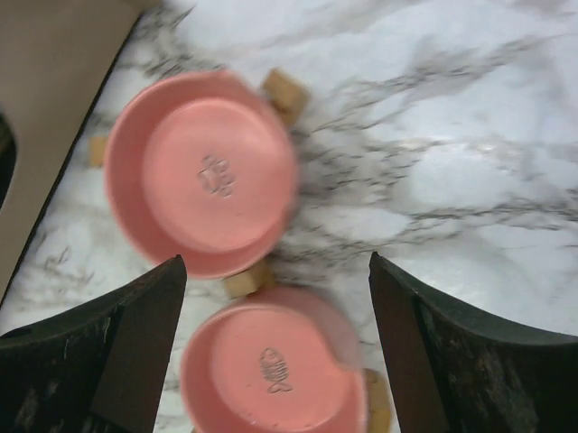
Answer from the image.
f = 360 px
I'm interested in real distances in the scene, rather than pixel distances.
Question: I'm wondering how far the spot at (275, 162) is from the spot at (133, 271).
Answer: about 162 mm

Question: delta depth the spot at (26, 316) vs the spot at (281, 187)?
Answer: about 94 mm

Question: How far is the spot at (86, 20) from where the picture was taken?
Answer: about 220 mm

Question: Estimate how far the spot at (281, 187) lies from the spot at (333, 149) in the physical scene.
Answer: about 48 mm

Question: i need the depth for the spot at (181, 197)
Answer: about 250 mm

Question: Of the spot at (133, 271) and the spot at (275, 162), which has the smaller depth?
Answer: the spot at (275, 162)

